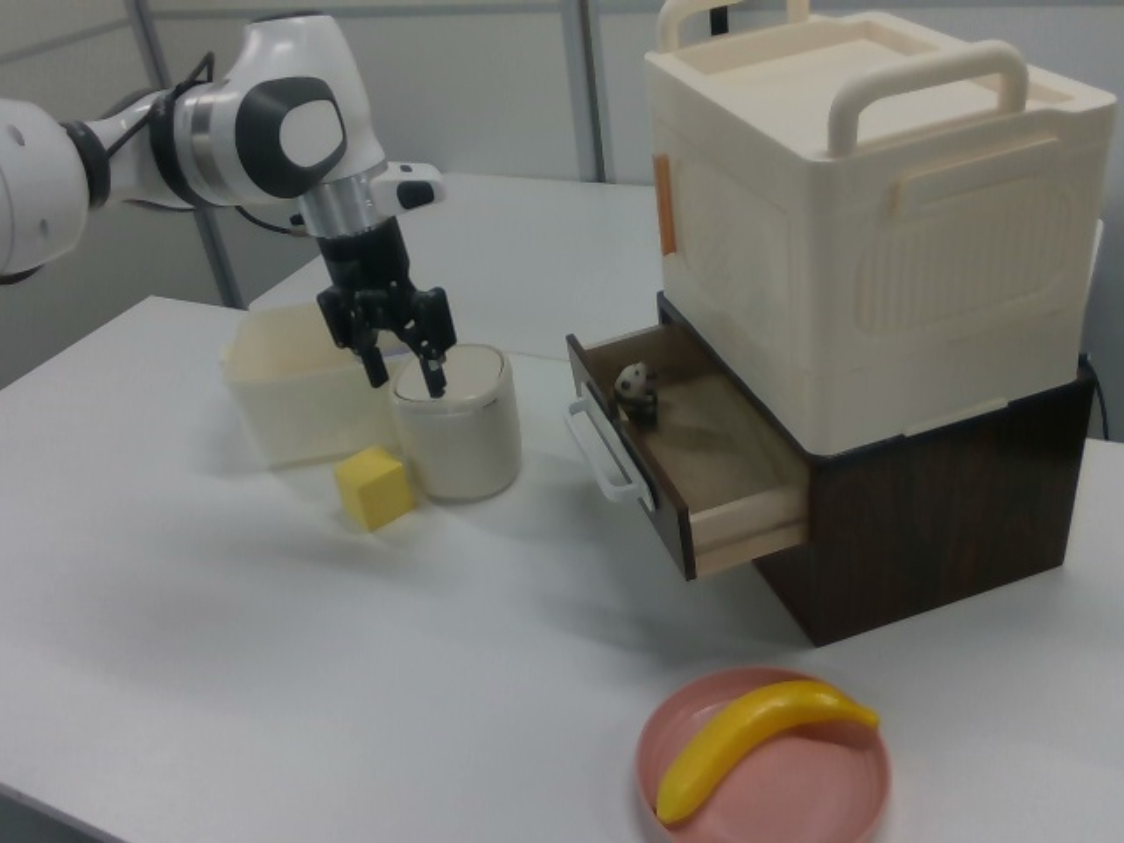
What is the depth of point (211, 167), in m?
0.816
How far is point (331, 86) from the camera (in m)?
0.867
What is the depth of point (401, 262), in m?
0.966
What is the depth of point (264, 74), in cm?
82.0
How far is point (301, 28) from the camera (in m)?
0.846
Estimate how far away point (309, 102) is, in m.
0.824
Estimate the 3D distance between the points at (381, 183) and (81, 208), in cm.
30.4
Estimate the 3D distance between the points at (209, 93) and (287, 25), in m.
0.085
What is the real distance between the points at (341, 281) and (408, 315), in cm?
7.0
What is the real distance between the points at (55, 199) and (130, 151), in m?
0.218
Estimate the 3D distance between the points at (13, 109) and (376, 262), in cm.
35.6
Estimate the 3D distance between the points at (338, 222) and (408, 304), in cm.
10.0
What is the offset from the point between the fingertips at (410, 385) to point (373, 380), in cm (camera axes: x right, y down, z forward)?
-3.7, -0.5, 0.7
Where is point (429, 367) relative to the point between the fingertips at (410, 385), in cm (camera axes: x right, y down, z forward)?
2.4, -1.5, -4.0
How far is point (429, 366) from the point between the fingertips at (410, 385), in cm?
5.1
